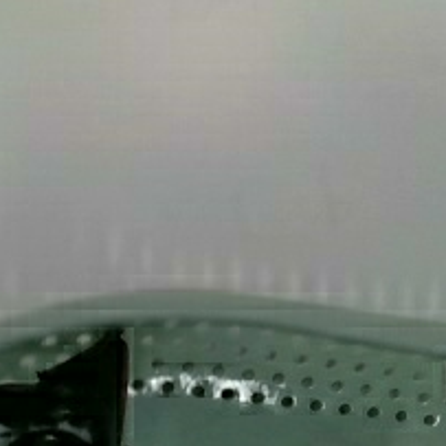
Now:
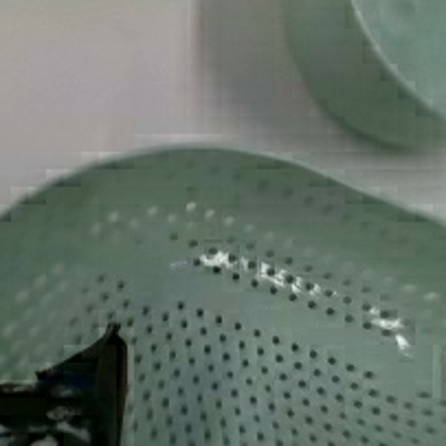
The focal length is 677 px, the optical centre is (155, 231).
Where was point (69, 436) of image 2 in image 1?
on the gripper
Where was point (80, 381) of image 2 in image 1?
on the gripper
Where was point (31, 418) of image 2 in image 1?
on the gripper
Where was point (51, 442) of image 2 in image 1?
on the gripper
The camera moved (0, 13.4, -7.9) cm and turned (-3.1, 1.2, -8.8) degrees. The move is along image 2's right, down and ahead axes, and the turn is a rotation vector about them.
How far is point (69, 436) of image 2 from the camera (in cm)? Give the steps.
In image 1: it moves with the camera, so can't triangulate
Estimated depth ~ 10.3 cm
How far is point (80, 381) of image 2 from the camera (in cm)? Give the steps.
In image 1: it moves with the camera, so can't triangulate
Estimated depth ~ 12.6 cm
